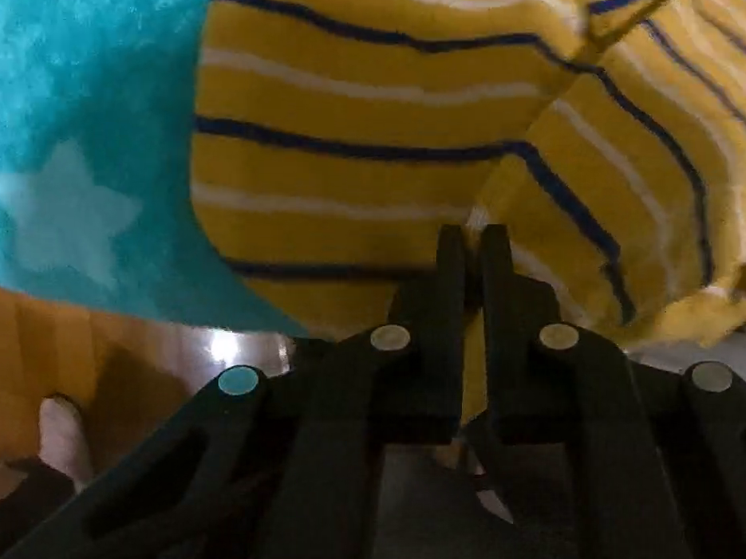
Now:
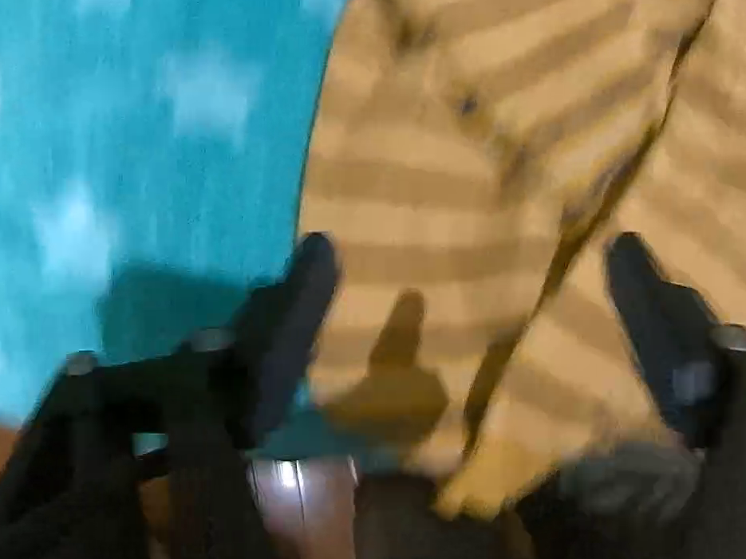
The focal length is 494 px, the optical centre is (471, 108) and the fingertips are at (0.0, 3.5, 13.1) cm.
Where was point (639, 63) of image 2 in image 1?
out of view
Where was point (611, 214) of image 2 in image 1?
[653, 20]
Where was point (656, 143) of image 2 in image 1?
out of view
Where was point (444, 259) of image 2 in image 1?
[432, 6]
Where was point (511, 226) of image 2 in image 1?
out of view
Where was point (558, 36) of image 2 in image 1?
out of view
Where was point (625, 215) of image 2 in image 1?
[672, 25]
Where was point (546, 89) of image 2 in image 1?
out of view
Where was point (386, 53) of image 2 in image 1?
out of view
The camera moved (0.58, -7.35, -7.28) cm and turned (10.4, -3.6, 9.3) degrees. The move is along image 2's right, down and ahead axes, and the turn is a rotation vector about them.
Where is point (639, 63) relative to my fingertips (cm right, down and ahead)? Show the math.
Same point in image 1: out of view, so can't triangulate
Depth: about 32.4 cm
Right of the camera: about 11.5 cm
Down from the camera: about -3.1 cm
From the fingertips = (right, down, depth) - fingertips = (11.5, -3.1, 32.4) - (0.0, 3.5, 13.1) = (11.5, -6.6, 19.3) cm
Would the fingertips close on that exact spot? no
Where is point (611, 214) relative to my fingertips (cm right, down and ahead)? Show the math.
Same point in image 1: (653, 20)
Lens distortion: too large to triangulate
Depth: about 27.7 cm
Right of the camera: about 8.2 cm
Down from the camera: about 6.3 cm
From the fingertips = (right, down, depth) - fingertips = (8.2, 6.3, 27.7) - (0.0, 3.5, 13.1) = (8.2, 2.8, 14.6) cm
Would the fingertips close on that exact spot? no
